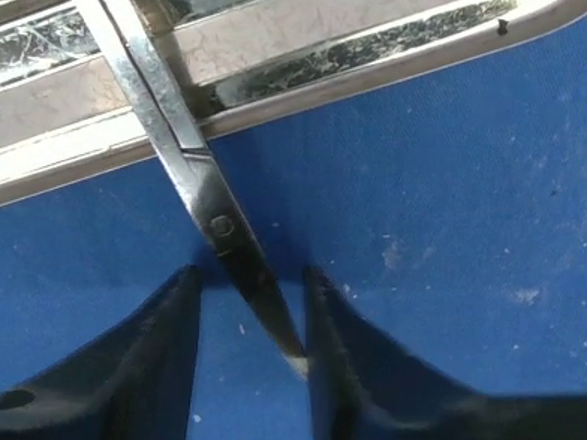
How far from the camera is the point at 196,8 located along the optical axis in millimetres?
119

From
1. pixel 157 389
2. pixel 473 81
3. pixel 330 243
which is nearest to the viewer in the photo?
pixel 157 389

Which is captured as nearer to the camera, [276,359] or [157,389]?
[157,389]

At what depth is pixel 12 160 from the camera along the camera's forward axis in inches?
5.28

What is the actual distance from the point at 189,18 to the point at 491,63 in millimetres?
67

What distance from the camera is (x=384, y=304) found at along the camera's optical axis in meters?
0.160

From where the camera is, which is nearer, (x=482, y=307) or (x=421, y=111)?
(x=421, y=111)

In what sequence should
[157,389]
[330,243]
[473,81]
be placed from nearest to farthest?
[157,389] → [473,81] → [330,243]

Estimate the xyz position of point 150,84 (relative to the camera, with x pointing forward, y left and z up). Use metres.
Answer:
(0.124, 0.031, 0.029)

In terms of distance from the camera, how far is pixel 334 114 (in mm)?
132

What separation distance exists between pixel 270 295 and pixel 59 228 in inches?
2.19

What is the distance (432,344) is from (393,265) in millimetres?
30

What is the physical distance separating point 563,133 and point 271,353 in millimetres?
96

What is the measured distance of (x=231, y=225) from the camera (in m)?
0.140

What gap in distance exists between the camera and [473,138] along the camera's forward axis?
0.448 feet

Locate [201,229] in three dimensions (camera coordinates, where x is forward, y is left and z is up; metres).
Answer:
(0.139, 0.022, -0.002)

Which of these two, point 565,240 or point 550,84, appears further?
point 565,240

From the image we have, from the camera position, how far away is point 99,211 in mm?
143

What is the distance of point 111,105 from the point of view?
0.129m

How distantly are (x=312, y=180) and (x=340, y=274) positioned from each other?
28 mm

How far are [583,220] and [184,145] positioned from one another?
10.1 cm

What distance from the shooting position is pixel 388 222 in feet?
0.483

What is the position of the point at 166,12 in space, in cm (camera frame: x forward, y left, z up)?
(11.9, 2.7, 4.3)
